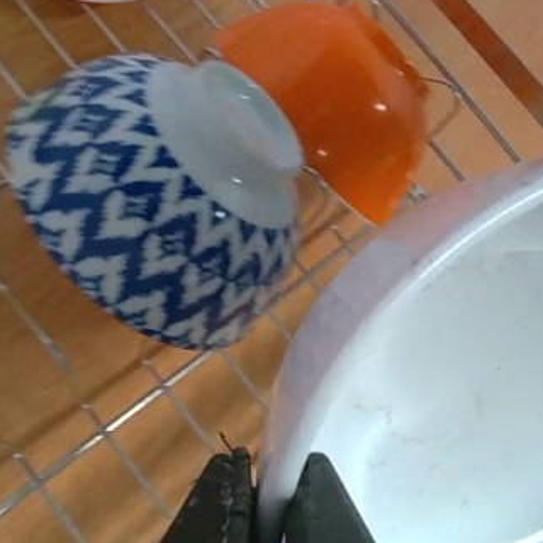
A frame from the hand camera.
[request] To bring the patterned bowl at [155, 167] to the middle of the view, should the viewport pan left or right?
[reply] left
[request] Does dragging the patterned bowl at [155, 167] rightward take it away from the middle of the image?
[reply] no
